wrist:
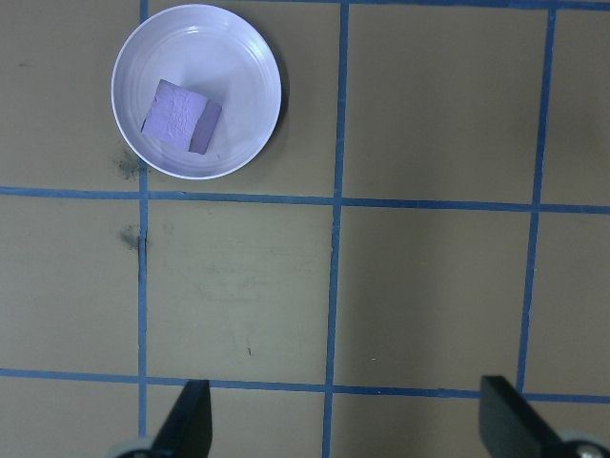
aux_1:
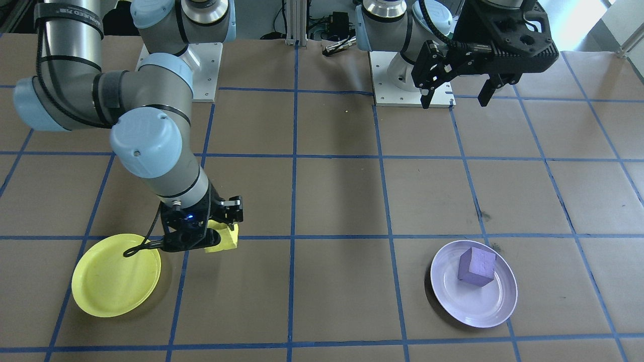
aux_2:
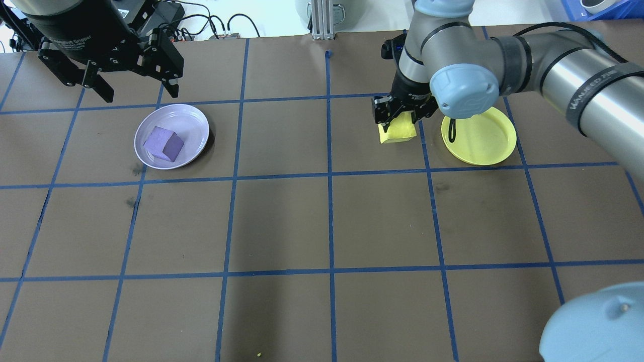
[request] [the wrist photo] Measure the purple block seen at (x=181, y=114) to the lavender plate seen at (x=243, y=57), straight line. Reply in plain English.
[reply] Straight-line distance, the purple block seen at (x=181, y=114) to the lavender plate seen at (x=243, y=57): 112 millimeters.
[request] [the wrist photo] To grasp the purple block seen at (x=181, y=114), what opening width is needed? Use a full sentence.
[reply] Width-wise, the purple block seen at (x=181, y=114) comes in at 76 millimeters.
